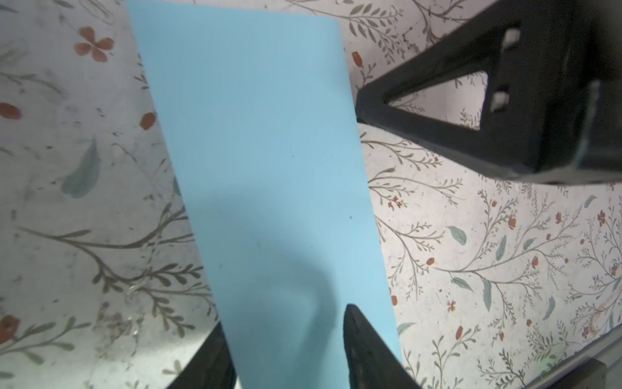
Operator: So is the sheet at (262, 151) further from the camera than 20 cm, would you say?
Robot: No.
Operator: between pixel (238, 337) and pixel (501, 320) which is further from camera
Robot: Pixel (501, 320).
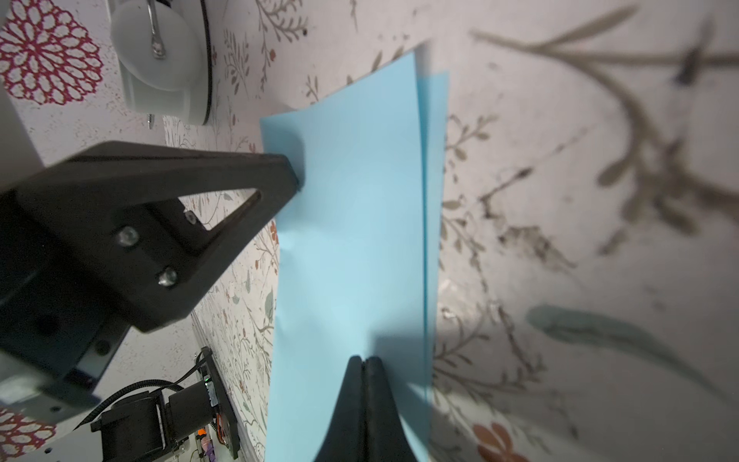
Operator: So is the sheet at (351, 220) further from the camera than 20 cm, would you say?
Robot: No.
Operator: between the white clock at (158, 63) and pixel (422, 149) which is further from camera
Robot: The white clock at (158, 63).
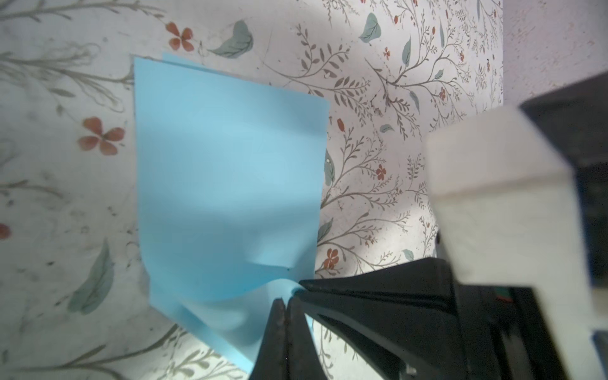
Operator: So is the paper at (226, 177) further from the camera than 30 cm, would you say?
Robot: No.
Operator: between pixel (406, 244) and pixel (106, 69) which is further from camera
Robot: Pixel (406, 244).
